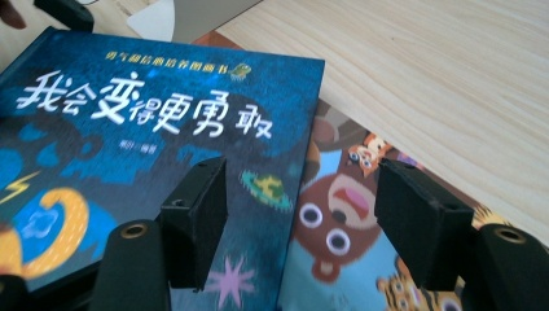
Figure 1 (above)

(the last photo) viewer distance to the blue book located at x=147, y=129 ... 164 mm
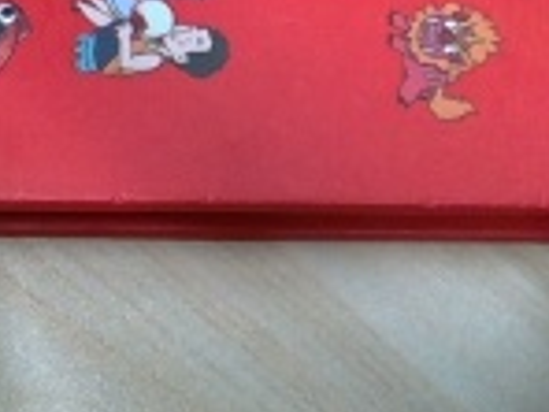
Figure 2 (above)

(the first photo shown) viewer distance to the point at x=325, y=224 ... 140 mm
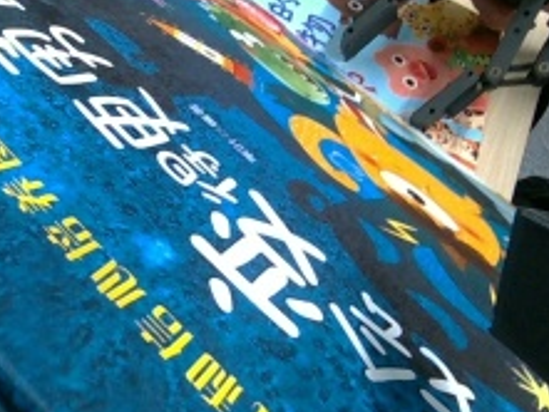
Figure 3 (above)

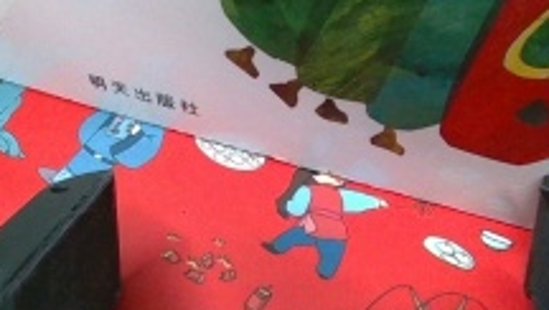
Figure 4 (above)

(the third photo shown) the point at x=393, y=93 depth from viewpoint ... 336 mm
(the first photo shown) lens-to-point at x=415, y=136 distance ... 199 mm
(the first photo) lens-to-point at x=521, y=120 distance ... 200 mm
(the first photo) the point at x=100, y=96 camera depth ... 180 mm
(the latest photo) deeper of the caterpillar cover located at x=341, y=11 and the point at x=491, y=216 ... the point at x=491, y=216
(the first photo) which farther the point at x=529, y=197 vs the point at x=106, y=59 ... the point at x=106, y=59
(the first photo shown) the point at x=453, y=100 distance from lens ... 213 mm
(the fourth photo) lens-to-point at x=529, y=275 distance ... 99 mm
